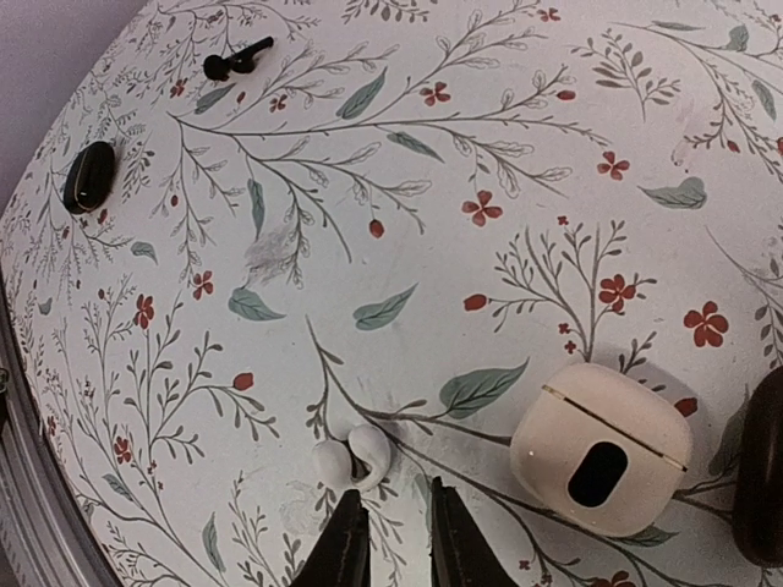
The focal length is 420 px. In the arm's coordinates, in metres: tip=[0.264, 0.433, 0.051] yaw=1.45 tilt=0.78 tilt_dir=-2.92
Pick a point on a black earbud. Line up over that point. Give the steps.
Black earbud: at (240, 61)
Where the gripper would land: (398, 504)
Offset right in the picture ≈ -0.103 m
Offset up in the picture ≈ 0.216 m
Picture right, in the arm's axes = (cos(yaw), sin(yaw)) = (cos(1.45), sin(1.45)) = (0.121, 0.993)
Picture up, in the arm's axes = (-sin(yaw), cos(yaw)) = (-0.993, 0.121)
Move = offset right * picture right + offset up * picture up = -0.103 * (0.121, 0.993) + 0.216 * (-0.993, 0.121) = (-0.227, -0.076) m
Goal = tip + move = (0.264, 0.433) + (-0.227, -0.076) = (0.037, 0.357) m
Length of the move = sqrt((-0.227)^2 + (-0.076)^2) = 0.239 m
Already lined up (within 0.02 m)? 0.239 >= 0.02, so no
